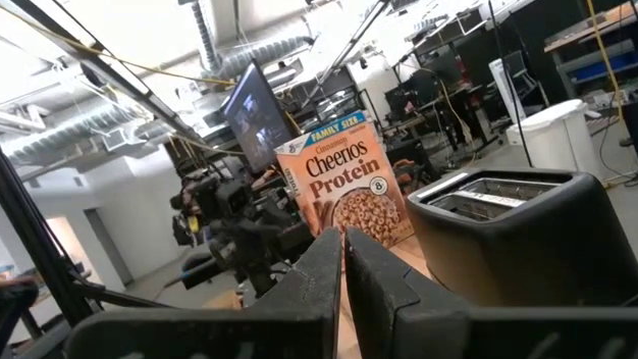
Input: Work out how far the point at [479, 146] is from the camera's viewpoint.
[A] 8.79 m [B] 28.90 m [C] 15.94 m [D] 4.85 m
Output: D
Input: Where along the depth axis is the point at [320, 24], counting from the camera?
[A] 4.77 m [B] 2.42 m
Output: A
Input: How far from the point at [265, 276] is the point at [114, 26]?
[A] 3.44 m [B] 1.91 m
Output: A
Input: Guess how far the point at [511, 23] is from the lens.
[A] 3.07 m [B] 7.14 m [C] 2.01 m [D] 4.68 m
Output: D
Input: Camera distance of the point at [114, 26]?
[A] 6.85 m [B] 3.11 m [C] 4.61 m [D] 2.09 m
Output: B
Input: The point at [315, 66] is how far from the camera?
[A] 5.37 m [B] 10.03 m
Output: A
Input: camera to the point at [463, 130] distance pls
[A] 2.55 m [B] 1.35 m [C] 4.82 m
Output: C
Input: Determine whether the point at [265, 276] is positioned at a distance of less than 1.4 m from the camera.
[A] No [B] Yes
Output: B
